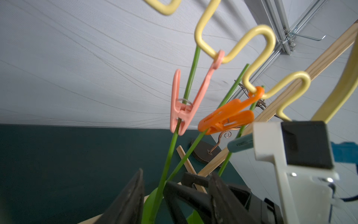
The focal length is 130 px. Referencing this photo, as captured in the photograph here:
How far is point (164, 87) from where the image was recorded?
465mm

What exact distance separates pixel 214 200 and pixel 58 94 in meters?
0.407

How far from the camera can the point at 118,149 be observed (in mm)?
393

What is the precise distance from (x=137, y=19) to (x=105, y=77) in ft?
0.531

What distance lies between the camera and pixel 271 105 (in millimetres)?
304

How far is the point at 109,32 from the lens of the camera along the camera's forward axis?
0.938 feet

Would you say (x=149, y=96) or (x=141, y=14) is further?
(x=149, y=96)

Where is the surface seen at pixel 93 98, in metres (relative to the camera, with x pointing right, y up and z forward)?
(-0.241, 0.027, 0.363)

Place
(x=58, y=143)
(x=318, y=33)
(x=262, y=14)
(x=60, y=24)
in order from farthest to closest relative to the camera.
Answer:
(x=318, y=33) > (x=262, y=14) > (x=58, y=143) > (x=60, y=24)

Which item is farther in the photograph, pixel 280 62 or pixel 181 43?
pixel 280 62

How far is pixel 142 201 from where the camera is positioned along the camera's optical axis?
0.297 ft

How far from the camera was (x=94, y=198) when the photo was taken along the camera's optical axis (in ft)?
0.921

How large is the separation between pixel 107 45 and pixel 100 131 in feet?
0.812

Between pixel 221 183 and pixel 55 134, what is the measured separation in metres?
0.430

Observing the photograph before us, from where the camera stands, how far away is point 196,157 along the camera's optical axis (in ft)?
1.800

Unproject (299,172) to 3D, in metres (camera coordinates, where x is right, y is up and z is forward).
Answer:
(0.086, -0.042, 0.088)

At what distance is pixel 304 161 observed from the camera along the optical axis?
0.290ft

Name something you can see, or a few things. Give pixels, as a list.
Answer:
- clothes hanger (271, 43)
